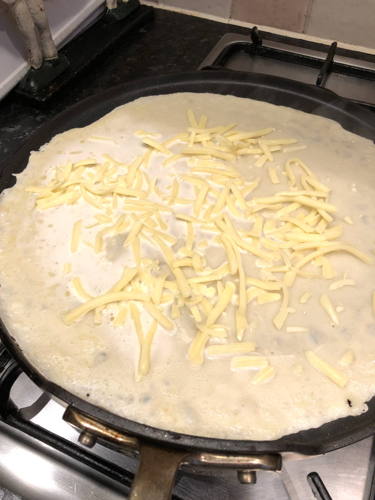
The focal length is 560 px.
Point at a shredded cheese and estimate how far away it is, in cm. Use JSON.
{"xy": [101, 302], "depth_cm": 35.2}
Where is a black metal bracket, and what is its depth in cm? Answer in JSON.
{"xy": [327, 63], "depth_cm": 51.9}
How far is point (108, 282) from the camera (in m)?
0.37
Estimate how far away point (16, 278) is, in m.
0.37
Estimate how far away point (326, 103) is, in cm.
46.4
